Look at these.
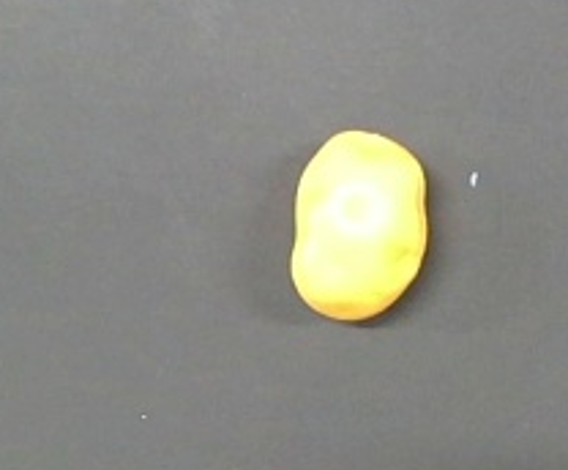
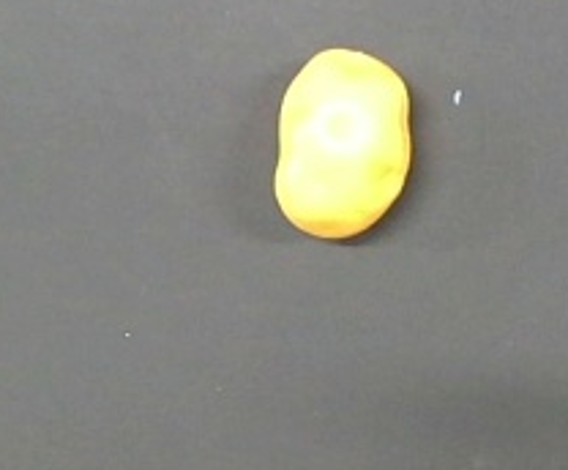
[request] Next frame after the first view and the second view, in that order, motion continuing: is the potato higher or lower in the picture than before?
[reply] Higher
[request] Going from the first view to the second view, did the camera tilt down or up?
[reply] Down
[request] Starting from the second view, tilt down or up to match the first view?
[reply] Up
